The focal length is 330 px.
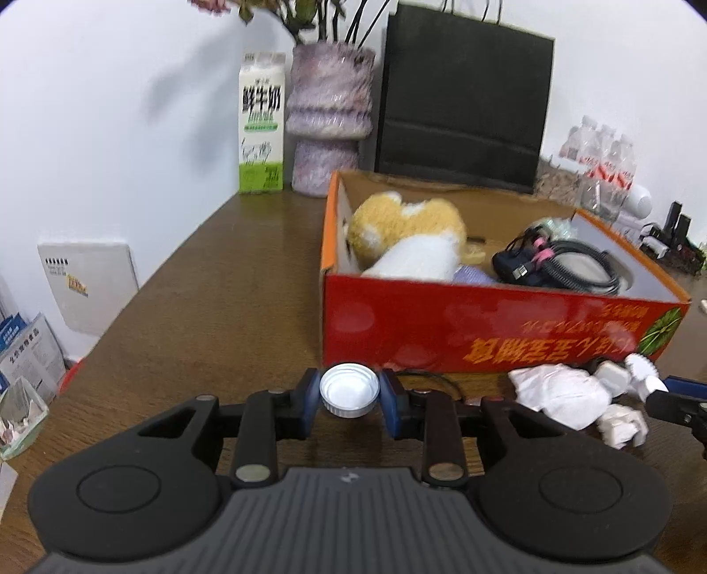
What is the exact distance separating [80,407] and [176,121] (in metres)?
0.587

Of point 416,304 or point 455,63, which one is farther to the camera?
point 455,63

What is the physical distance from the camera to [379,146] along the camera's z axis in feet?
1.490

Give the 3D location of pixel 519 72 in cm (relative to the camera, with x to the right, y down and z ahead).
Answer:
(25.3, -33.6, 36.3)

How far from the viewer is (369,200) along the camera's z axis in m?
0.284

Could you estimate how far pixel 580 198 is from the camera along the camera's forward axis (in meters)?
0.470

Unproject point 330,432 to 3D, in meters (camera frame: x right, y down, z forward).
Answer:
(-0.011, 0.072, 0.165)

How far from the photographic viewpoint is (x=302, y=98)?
1.338 ft

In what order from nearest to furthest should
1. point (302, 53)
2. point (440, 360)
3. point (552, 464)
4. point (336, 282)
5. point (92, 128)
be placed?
point (552, 464) < point (336, 282) < point (440, 360) < point (302, 53) < point (92, 128)

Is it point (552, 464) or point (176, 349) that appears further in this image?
point (176, 349)

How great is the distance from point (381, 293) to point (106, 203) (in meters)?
0.784

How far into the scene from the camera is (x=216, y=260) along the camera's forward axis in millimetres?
310

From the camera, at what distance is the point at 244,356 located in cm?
20.6

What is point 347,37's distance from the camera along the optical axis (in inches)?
14.03

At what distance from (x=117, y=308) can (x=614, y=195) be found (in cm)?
125.9

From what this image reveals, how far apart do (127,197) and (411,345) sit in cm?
73.6

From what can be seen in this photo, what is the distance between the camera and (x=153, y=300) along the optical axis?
248 mm

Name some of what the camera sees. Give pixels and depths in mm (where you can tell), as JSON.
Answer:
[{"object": "plush toy", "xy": [407, 239], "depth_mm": 240}, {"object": "milk carton", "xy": [261, 124], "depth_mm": 448}, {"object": "white bottle cap", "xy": [349, 391]}, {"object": "purple vase", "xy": [329, 119], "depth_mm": 418}, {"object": "black paper bag", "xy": [464, 102], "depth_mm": 407}]
